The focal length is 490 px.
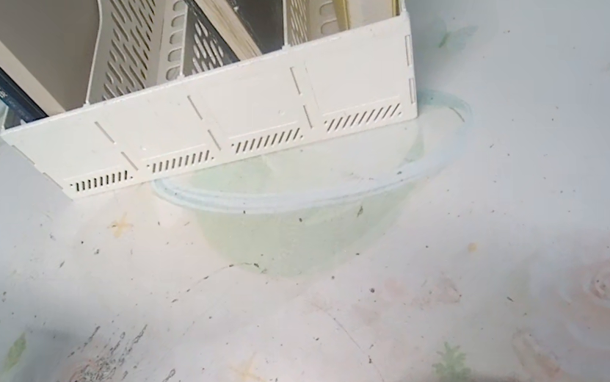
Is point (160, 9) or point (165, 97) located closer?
point (165, 97)

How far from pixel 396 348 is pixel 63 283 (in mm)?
297

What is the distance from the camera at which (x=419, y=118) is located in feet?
1.38

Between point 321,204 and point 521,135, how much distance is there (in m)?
0.15

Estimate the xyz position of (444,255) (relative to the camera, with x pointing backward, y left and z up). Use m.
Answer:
(-0.353, -0.098, -0.045)

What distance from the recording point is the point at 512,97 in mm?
409

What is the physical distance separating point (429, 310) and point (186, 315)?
185mm

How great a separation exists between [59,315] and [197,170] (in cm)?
16.9

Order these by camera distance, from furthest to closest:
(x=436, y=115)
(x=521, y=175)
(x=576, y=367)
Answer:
(x=436, y=115)
(x=521, y=175)
(x=576, y=367)

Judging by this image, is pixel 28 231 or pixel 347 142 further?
pixel 28 231

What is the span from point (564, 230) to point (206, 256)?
10.37 inches

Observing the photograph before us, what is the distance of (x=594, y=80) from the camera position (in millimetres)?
399

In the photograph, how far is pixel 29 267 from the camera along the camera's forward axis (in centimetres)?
44.6

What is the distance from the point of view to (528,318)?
1.037 feet

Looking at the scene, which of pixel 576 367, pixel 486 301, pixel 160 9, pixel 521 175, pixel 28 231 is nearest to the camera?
pixel 576 367

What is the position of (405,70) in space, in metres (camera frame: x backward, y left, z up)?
(-0.385, -0.073, 0.078)

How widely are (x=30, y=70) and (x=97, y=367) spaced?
21.3 cm

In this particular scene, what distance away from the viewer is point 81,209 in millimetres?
467

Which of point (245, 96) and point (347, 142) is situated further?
point (347, 142)

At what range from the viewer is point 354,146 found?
1.387 ft

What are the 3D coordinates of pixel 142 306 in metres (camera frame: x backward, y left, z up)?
(-0.393, 0.134, -0.090)

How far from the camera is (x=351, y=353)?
0.33 metres

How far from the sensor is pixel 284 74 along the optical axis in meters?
0.38
